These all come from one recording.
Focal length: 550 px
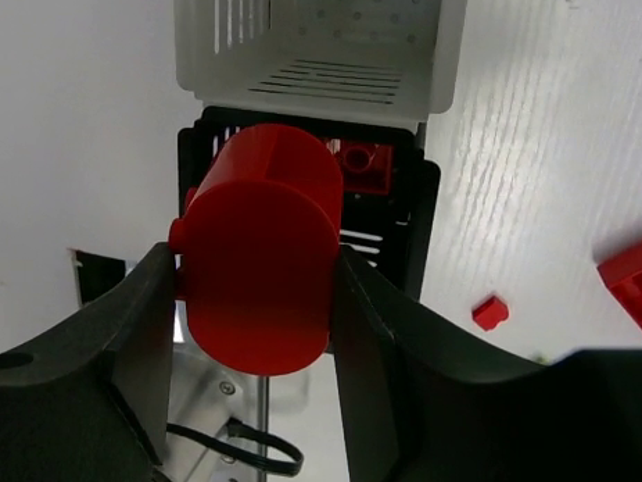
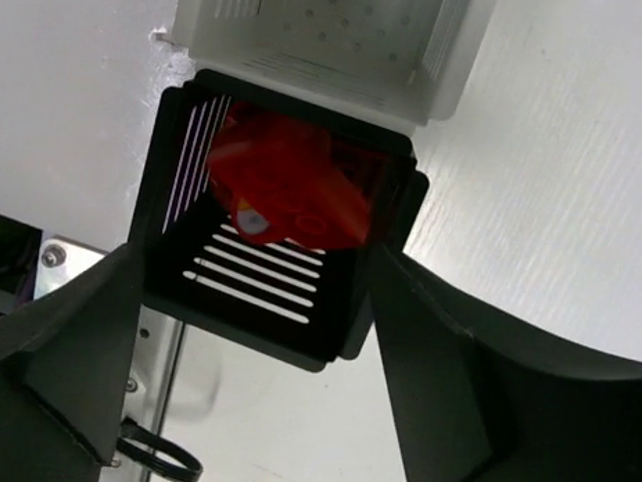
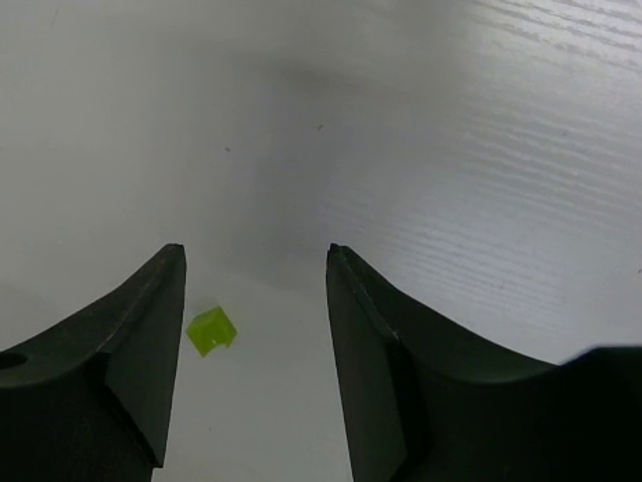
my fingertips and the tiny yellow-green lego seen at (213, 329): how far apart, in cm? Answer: 11.9 cm
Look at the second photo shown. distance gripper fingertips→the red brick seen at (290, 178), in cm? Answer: 5.5 cm
